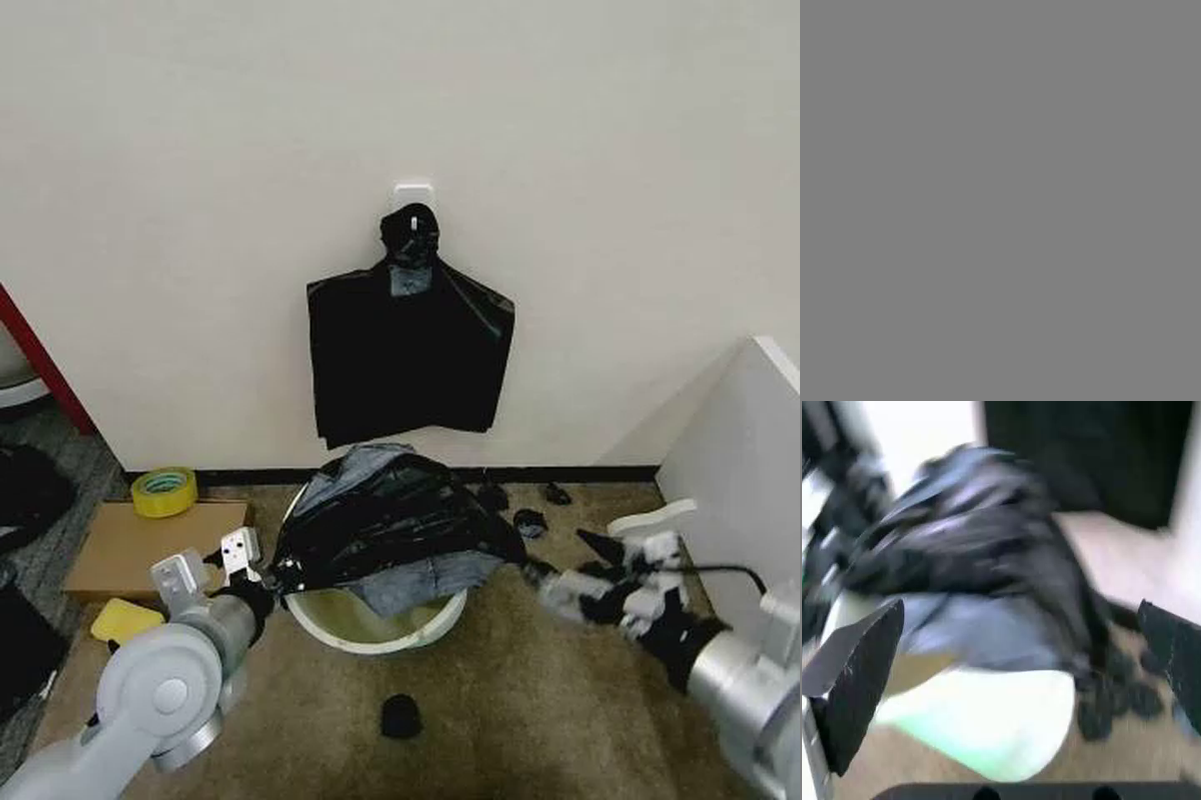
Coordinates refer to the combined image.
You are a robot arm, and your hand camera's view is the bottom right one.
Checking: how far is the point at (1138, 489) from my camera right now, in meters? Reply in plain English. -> Looking through the camera, the point at (1138, 489) is about 0.422 meters away.
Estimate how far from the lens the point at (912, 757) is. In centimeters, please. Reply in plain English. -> The distance from the camera to the point at (912, 757) is 51.3 centimeters.
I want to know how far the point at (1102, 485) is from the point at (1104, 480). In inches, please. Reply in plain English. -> A string stretched from the point at (1102, 485) to the point at (1104, 480) would measure 0.3 inches.
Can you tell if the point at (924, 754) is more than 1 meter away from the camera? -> No
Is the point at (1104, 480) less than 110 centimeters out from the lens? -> Yes
